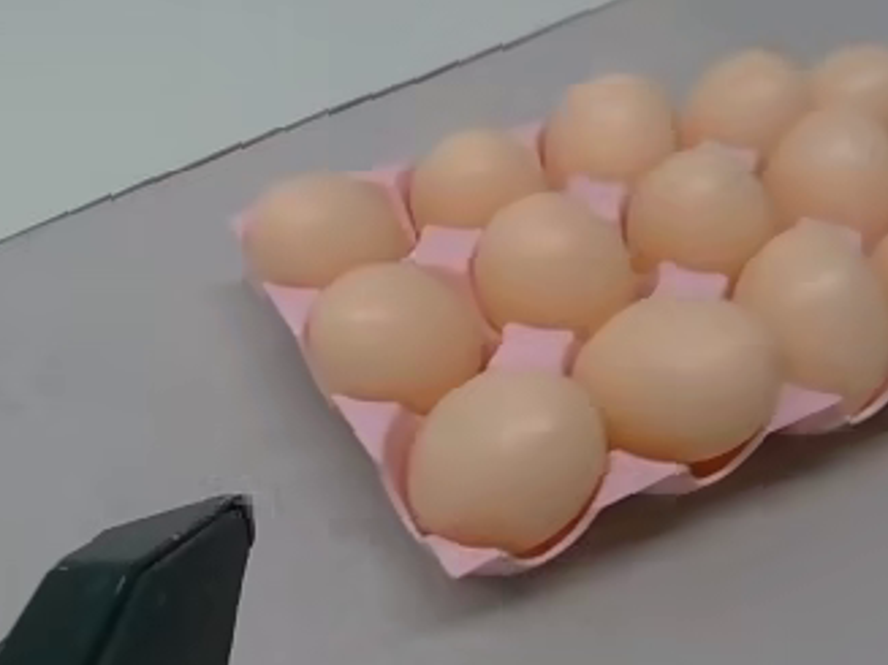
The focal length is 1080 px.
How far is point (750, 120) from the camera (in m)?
0.32
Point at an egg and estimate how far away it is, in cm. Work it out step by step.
Location: (506, 462)
Endpoints: (414, 440), (600, 477)
Size in pixels = sqrt((600 - 414)^2 + (477 - 440)^2) = 190 px
Real size ≈ 4.2 cm
Distance from the camera = focal length * real size / size in pixels = 1080 * 4.2 / 190 = 23.9 cm
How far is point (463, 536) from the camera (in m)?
0.23
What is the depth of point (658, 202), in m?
0.27
